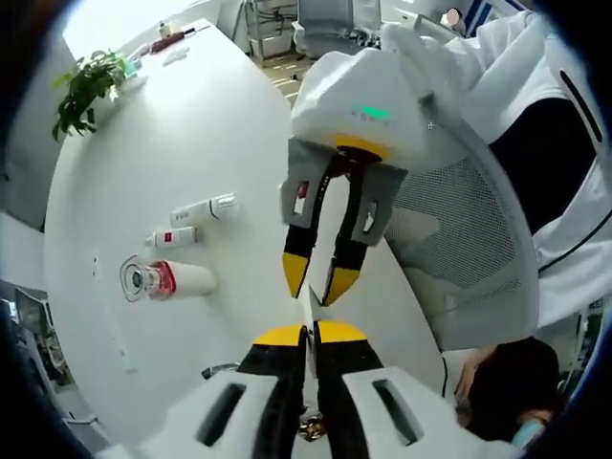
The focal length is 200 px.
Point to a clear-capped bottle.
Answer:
(163, 279)

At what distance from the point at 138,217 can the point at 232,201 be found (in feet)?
0.755

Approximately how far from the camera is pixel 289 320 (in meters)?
0.276

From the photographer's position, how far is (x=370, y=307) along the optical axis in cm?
28.6

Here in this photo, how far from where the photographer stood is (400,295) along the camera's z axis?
0.294 meters

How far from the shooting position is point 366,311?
285 millimetres

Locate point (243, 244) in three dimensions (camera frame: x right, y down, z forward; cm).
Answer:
(-10.2, 2.3, 30.0)

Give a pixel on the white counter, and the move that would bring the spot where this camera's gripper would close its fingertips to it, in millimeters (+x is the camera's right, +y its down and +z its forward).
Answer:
(182, 134), offset (-285, -265, 227)

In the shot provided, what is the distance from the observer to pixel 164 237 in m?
0.267

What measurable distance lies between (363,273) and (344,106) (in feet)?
0.881

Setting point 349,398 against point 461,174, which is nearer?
point 349,398

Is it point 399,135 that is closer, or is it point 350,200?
point 399,135

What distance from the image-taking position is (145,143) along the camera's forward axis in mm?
345

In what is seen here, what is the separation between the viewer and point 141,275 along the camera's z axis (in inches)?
5.11

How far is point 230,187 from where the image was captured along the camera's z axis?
12.69 inches

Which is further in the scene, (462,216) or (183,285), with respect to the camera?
(462,216)

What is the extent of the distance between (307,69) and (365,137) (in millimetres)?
2018

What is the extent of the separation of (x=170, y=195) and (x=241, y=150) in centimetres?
16.2

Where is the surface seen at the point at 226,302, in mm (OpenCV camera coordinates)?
(-128, 112, 276)
